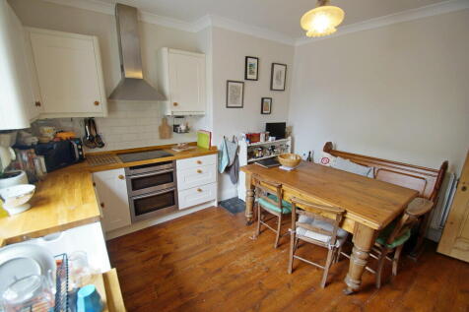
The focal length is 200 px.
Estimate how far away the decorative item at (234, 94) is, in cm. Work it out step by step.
Edge pixels: (235, 80), (234, 108)
Actual size ~ 43.5 cm
Size in the image = sqrt((235 - 234)**2 + (108 - 80)**2) = 28 px
Depth = focal length * actual size / size in the image = 200 * 43.5 / 28 = 310.7 cm
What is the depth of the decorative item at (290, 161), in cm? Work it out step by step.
Edge pixels: (277, 158), (301, 160)
Actual size ~ 32.6 cm
Size in the image = sqrt((301 - 277)**2 + (160 - 158)**2) = 24 px
Depth = focal length * actual size / size in the image = 200 * 32.6 / 24 = 271.7 cm
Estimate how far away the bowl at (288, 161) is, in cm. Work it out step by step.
Edge pixels: (277, 157), (301, 160)
Actual size ~ 33.0 cm
Size in the image = sqrt((301 - 277)**2 + (160 - 157)**2) = 24 px
Depth = focal length * actual size / size in the image = 200 * 33.0 / 24 = 275.0 cm
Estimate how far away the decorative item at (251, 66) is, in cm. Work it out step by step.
Edge pixels: (252, 56), (251, 80)
Actual size ~ 38.8 cm
Size in the image = sqrt((252 - 251)**2 + (80 - 56)**2) = 24 px
Depth = focal length * actual size / size in the image = 200 * 38.8 / 24 = 323.3 cm
